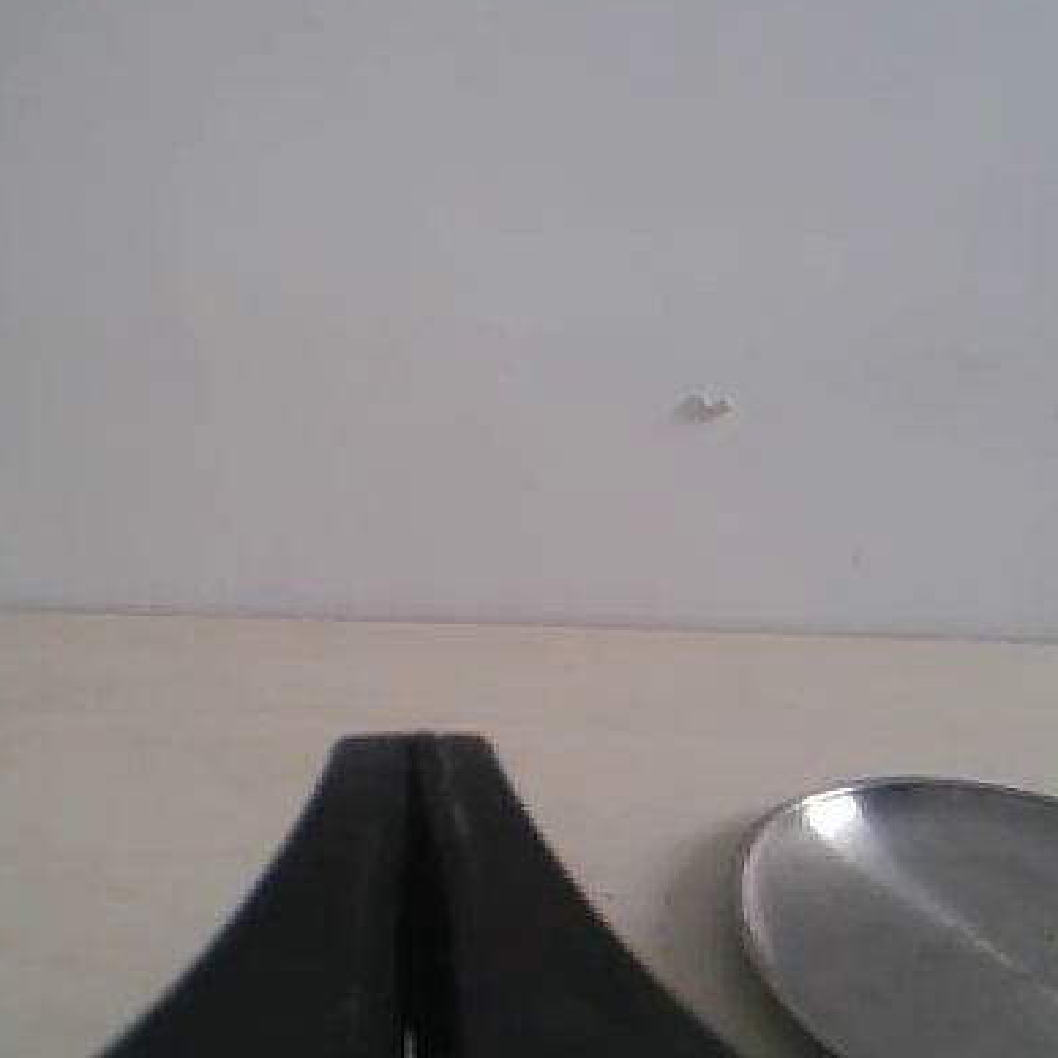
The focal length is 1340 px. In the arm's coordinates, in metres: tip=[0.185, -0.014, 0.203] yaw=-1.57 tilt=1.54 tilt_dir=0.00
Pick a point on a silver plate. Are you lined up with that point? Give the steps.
Silver plate: at (1026, 958)
Spot straight below the gripper: below the picture
Offset right in the picture ≈ 0.215 m
Offset up in the picture ≈ 0.268 m
Picture right, in the arm's axes = (cos(yaw), sin(yaw)) = (cos(-1.57), sin(-1.57)) = (0.001, -1.000)
Picture up, in the arm's axes = (-sin(yaw), cos(yaw)) = (1.000, 0.001)
Move = offset right · picture right + offset up · picture up = 0.215 · (0.001, -1.000) + 0.268 · (1.000, 0.001) = (0.268, -0.215) m
Goal = tip + move = (0.185, -0.014) + (0.268, -0.215) = (0.453, -0.229) m
Length of the move = √(0.268² + (-0.215)²) = 0.344 m
Lined up (within 0.02 m)? 0.344 ≥ 0.02, so no
